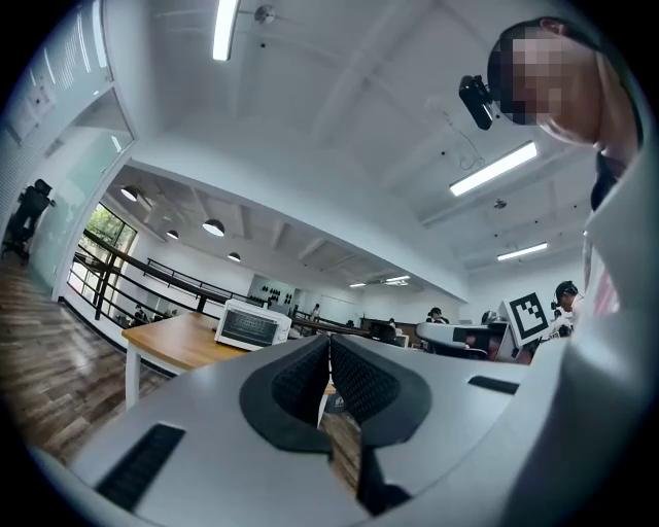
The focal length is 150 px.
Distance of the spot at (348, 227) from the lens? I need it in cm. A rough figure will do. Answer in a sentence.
The distance from the camera to the spot at (348, 227) is 226 cm.
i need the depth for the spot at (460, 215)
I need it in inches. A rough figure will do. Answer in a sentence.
In camera coordinates, the spot at (460, 215) has a depth of 110 in.
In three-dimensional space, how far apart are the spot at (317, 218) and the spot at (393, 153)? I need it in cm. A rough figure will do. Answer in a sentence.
A straight line from the spot at (317, 218) to the spot at (393, 153) would be 180 cm long.
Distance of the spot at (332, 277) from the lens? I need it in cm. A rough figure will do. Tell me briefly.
The spot at (332, 277) sits 744 cm from the camera.
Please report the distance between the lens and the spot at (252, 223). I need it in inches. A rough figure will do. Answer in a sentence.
The spot at (252, 223) lies at roughly 214 in from the camera.
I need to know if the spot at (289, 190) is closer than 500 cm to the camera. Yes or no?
yes
